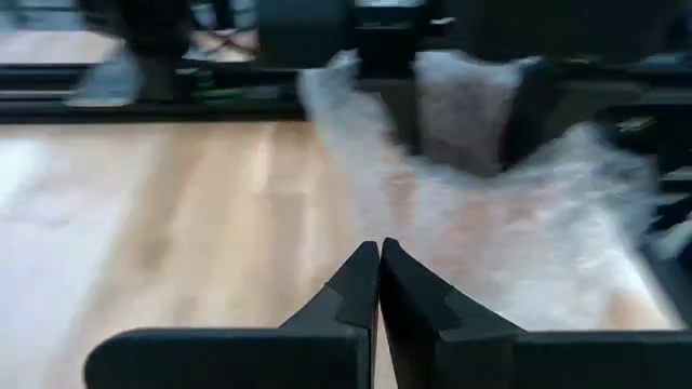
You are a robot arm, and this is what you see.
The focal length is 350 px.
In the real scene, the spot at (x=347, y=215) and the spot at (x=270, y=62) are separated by 14.3 centimeters, point to point.
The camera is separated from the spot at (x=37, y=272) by 23.9 centimeters.
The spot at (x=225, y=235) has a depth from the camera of 25.5 centimeters.
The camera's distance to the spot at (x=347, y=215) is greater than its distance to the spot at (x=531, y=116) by 10.4 centimeters.
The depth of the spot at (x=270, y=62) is 14.1 centimeters.
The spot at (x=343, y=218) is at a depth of 26.1 centimeters.
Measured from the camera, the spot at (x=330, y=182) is 28.5 centimeters away.
